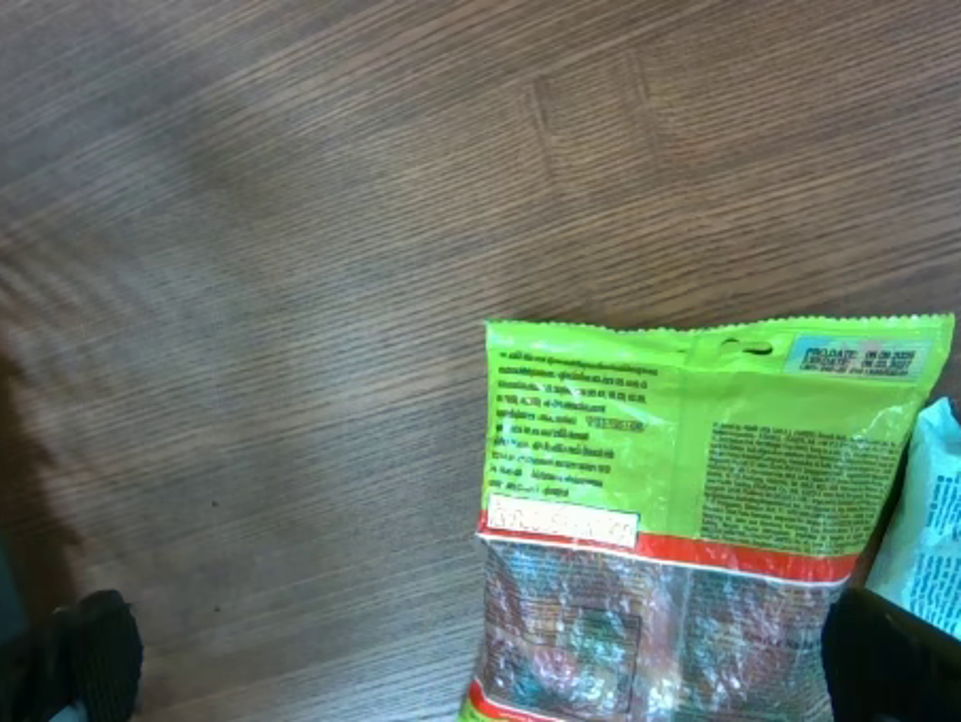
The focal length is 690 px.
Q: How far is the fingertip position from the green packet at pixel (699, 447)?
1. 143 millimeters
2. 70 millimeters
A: 1
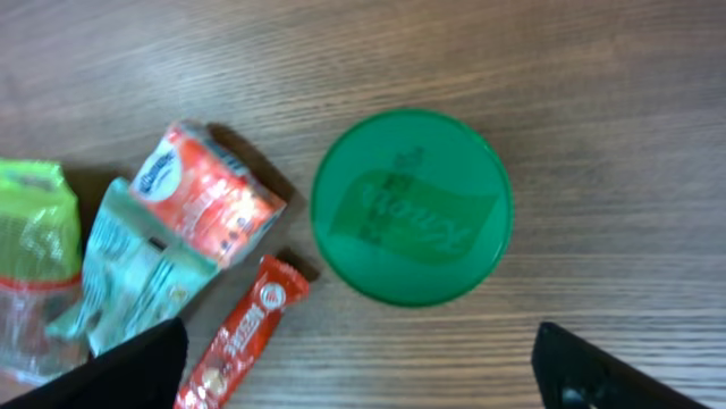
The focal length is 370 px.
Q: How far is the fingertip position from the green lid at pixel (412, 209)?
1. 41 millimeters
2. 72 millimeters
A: 1
